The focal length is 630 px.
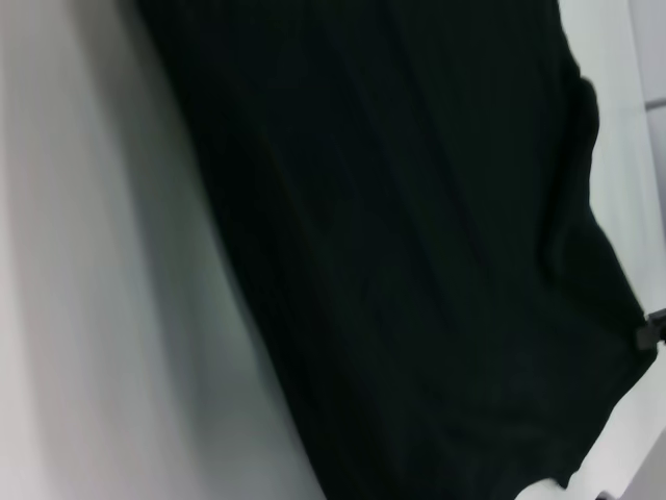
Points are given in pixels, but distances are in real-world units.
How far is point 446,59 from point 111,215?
236mm

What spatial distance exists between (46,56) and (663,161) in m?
0.83

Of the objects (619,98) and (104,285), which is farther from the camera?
(619,98)

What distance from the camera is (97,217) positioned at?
0.731 ft

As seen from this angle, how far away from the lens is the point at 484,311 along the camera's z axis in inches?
15.22

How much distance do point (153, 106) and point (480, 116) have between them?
24.1cm

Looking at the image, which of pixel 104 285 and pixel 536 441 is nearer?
pixel 104 285

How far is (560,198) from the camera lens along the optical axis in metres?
0.50

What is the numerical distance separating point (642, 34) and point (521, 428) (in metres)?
0.66

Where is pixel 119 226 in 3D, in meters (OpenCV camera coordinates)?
(-0.074, -0.010, 0.229)

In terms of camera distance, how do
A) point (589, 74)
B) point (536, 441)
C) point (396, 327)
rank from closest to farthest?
point (396, 327) → point (536, 441) → point (589, 74)

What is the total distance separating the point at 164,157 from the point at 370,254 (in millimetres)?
117

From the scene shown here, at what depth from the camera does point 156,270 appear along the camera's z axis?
0.788ft

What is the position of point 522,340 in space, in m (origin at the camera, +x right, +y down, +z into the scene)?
(0.131, 0.057, 0.425)

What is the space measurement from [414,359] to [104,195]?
18.4cm

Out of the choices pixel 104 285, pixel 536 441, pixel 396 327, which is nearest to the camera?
pixel 104 285

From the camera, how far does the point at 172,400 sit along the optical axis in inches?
9.46

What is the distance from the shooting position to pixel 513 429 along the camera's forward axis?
40.6 cm

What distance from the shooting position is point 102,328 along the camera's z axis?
8.68 inches

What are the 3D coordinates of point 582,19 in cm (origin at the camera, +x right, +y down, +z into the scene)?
(25.4, -23.3, 63.5)

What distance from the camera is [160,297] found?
0.24 meters

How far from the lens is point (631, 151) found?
740 mm

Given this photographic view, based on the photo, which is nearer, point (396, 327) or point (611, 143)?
point (396, 327)
